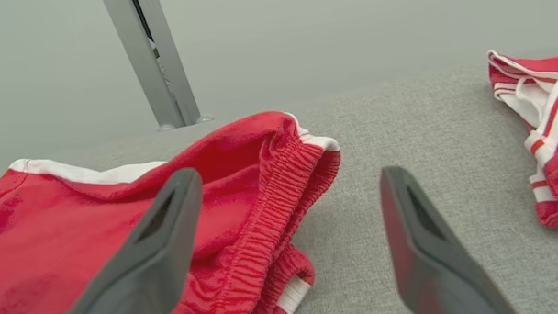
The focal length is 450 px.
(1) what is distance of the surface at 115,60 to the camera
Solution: Roughly 71.4 centimeters.
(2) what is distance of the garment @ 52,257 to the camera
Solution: Roughly 24.3 centimeters.
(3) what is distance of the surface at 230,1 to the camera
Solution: Roughly 66.6 centimeters.
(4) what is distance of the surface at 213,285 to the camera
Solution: Roughly 19.6 centimeters.
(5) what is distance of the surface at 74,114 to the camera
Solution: Roughly 76.4 centimeters.
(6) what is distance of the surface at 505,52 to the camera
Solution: Roughly 71.3 centimeters.
